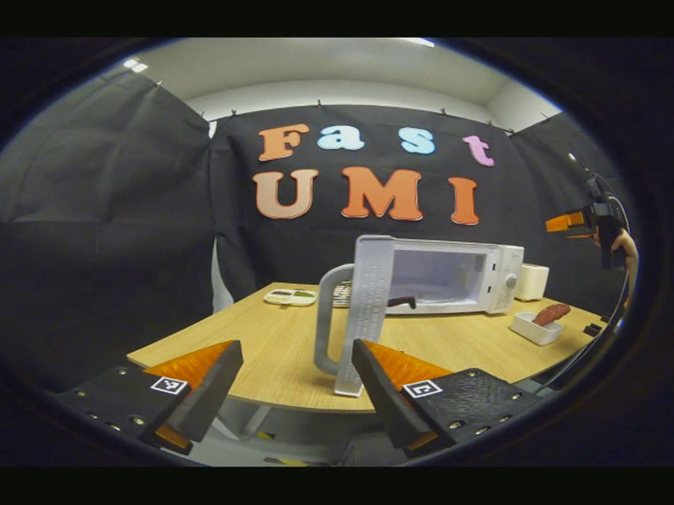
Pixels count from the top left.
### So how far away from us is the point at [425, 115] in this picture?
93.1 cm

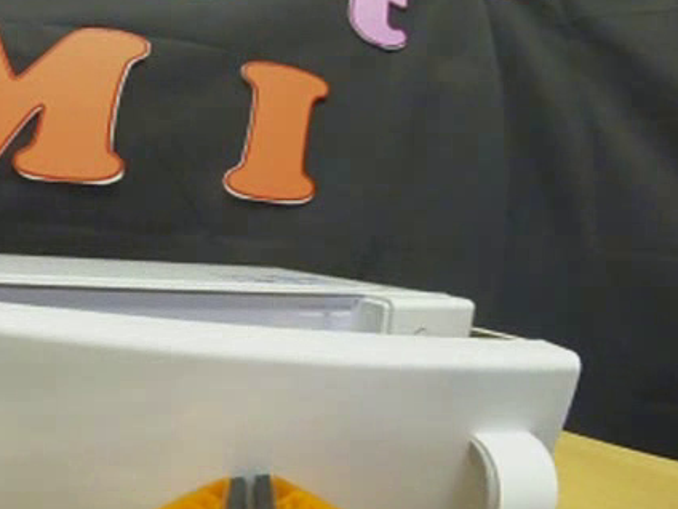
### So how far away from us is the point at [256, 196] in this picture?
76.7 cm

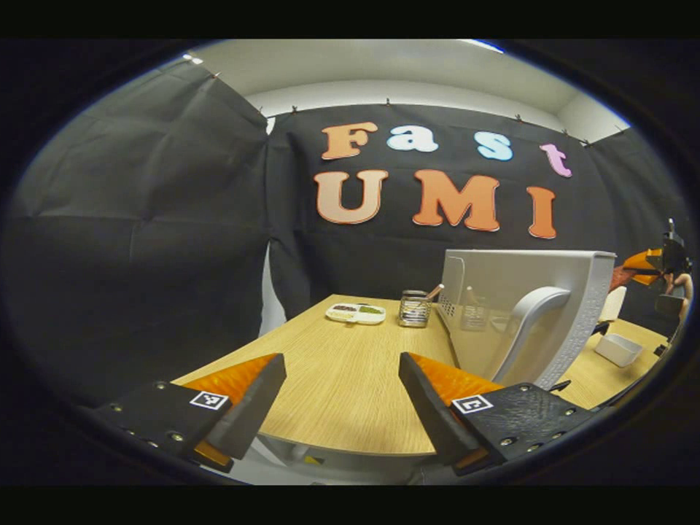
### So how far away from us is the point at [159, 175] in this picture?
52.3 cm

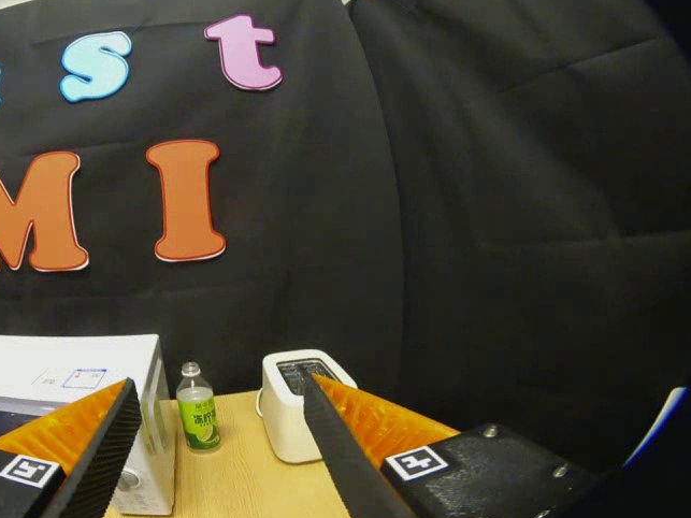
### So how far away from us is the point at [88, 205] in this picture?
55.5 cm

